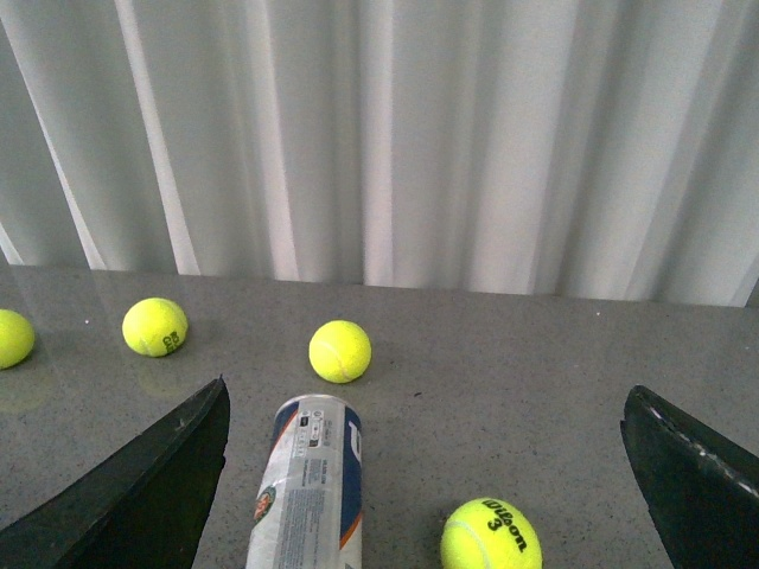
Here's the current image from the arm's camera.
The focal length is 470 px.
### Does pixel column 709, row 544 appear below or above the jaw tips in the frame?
below

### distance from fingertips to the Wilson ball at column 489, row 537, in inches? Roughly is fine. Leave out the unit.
10

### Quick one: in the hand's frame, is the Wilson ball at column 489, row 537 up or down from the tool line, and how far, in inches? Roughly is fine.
down: 9

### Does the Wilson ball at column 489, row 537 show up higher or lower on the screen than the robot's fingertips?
lower

